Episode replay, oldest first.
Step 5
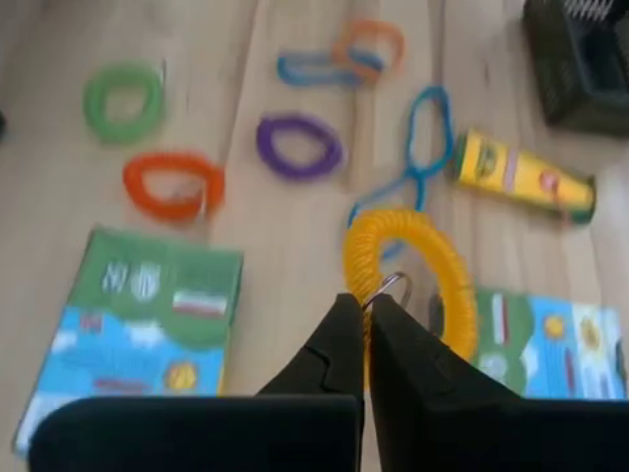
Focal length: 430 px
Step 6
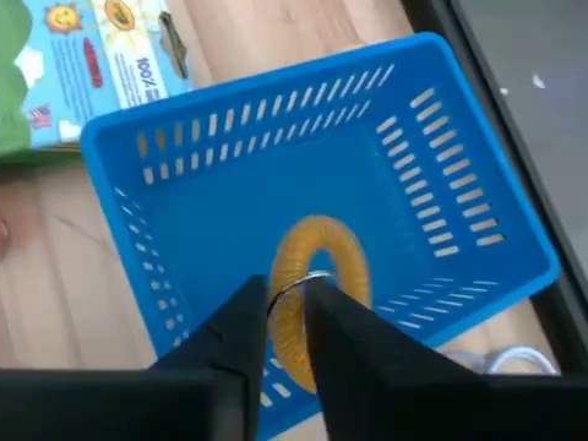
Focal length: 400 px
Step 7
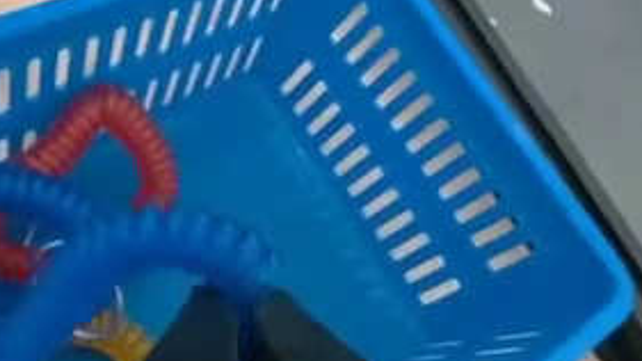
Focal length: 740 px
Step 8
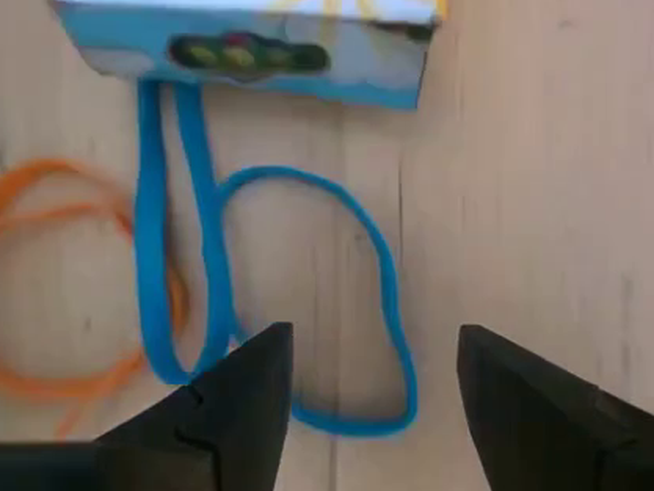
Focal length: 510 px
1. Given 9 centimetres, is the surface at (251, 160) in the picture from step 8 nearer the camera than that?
no
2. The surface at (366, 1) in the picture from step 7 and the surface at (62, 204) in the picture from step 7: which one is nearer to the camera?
surface at (62, 204) in the picture from step 7
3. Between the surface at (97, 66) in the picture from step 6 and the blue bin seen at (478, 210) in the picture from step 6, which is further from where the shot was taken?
blue bin seen at (478, 210) in the picture from step 6
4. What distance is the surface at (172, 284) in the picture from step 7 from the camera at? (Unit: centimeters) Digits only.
19
